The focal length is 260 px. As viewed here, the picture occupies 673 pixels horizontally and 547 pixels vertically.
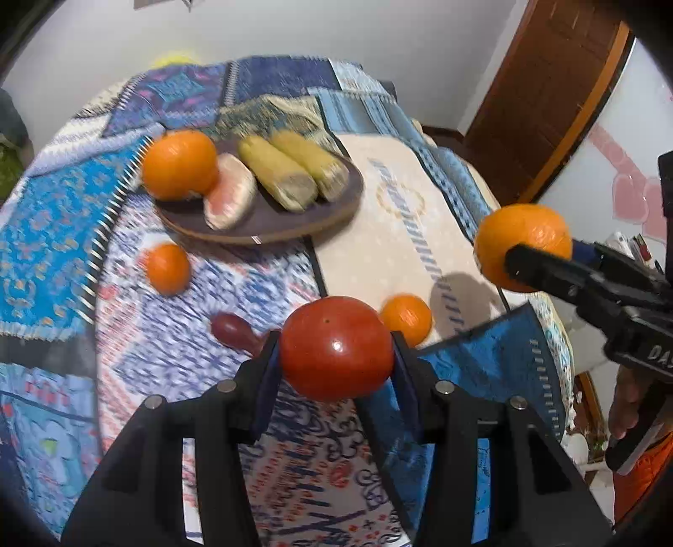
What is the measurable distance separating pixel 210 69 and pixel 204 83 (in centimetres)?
6.5

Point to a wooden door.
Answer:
(547, 97)

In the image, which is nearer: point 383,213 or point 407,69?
point 383,213

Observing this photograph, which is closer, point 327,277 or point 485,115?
point 327,277

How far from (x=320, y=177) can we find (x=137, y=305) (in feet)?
0.55

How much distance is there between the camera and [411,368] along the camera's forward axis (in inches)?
3.53

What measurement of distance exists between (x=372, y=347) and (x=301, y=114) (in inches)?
13.59

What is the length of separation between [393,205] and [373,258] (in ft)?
0.24

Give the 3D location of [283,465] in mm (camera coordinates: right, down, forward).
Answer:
(-28, 102, 107)

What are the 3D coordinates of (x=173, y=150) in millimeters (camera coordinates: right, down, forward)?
(-118, -87, 144)

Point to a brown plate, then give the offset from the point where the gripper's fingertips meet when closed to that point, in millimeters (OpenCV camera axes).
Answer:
[261, 238], offset (-48, -56, 28)

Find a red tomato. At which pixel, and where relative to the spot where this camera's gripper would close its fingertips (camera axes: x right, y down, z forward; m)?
[337,347], offset (0.000, -0.007, -0.038)

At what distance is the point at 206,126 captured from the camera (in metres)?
0.29

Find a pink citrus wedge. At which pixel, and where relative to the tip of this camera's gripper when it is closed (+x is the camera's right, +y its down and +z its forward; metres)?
(229, 192), offset (-0.082, -0.095, 0.049)

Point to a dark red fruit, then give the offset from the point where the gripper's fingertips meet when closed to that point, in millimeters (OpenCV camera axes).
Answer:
(231, 328), offset (-60, -2, 7)

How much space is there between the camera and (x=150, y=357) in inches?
4.85

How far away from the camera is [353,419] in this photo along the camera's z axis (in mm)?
131

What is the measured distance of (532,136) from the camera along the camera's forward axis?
48.20 inches

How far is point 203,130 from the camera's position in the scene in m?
0.28

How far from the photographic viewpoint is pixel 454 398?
2.74 inches

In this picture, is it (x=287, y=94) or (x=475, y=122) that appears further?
(x=475, y=122)

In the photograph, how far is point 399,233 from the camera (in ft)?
0.74
